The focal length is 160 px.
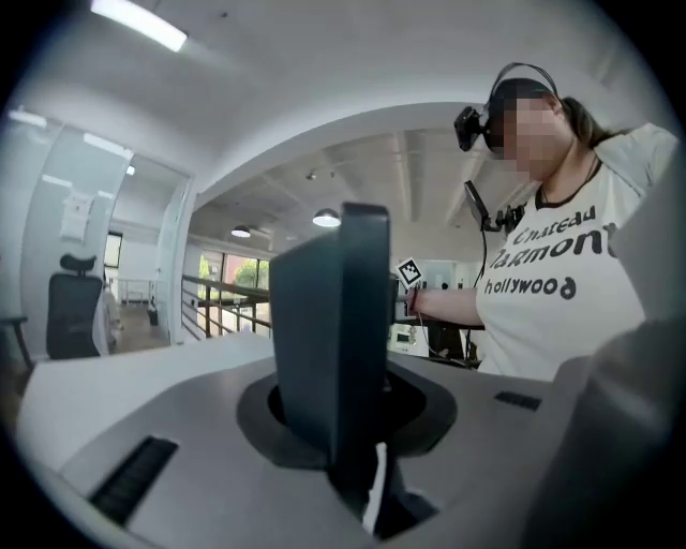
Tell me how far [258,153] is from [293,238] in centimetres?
478.1

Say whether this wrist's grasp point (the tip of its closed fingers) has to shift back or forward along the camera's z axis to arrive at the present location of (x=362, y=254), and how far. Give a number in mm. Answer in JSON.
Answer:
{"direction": "back", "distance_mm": 39}

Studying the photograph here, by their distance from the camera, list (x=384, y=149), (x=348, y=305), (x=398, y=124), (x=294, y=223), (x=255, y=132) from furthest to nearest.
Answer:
(x=294, y=223) → (x=384, y=149) → (x=255, y=132) → (x=398, y=124) → (x=348, y=305)

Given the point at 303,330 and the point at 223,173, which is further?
the point at 223,173

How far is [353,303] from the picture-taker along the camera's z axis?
0.233ft

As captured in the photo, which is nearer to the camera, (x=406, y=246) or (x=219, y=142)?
(x=219, y=142)

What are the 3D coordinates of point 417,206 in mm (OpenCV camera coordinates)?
(2133, -1819, 4188)

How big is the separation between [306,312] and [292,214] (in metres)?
5.544

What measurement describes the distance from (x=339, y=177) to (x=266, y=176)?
1.620 metres

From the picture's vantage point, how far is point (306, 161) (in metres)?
2.892

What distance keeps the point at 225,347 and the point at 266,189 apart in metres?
4.165

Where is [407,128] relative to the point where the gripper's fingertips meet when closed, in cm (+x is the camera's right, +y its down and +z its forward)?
(45.0, -104.8, 76.1)

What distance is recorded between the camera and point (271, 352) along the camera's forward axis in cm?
61.7

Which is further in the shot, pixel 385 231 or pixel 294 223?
pixel 294 223

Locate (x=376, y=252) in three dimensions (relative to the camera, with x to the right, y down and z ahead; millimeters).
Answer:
(15, -8, 71)

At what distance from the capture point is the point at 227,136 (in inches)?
71.34

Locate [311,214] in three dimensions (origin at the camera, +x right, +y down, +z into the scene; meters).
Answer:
(-0.992, -1.792, 5.029)

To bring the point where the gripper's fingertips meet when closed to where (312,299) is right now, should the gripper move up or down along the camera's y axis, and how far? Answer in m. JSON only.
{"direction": "up", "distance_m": 0.040}

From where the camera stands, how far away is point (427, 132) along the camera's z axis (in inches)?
78.00

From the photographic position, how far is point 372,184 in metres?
3.532

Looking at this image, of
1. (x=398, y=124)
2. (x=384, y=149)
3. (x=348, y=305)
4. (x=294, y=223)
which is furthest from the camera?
(x=294, y=223)

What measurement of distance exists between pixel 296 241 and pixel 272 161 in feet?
15.784

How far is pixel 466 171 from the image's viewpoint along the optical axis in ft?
8.257

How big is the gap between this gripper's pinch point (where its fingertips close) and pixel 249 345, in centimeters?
74.5

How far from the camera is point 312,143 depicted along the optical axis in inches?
42.77

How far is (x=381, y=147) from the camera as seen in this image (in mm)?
2578

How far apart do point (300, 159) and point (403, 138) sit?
6.413 ft
